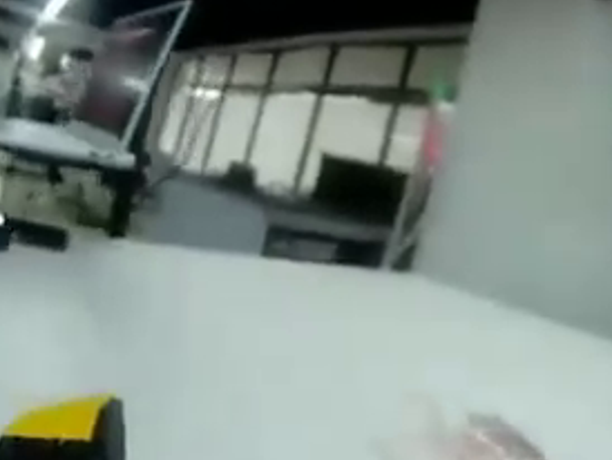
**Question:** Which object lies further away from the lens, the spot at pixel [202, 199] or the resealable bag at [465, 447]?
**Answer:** the spot at pixel [202, 199]

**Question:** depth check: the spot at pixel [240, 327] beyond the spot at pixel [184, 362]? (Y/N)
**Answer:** Y

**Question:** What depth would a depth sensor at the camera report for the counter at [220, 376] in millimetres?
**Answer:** 371 mm

